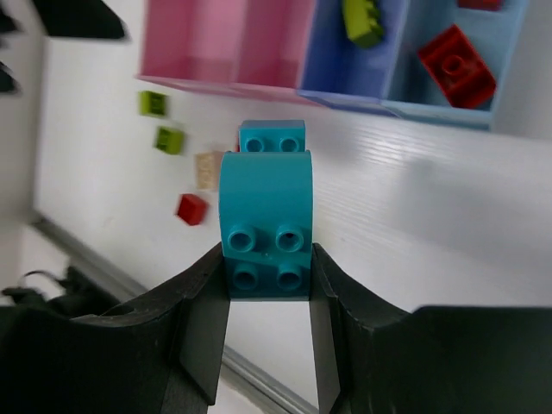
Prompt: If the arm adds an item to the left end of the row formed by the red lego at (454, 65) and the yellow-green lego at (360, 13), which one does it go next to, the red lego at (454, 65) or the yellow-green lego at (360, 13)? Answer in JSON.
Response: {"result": "the yellow-green lego"}

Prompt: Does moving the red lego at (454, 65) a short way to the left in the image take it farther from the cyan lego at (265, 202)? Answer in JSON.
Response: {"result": "no"}

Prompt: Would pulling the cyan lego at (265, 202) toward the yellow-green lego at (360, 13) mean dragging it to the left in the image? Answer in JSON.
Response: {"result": "no"}

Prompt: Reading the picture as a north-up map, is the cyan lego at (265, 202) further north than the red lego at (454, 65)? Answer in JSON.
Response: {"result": "no"}

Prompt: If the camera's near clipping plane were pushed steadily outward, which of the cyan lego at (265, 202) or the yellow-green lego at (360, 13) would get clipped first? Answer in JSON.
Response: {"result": "the cyan lego"}

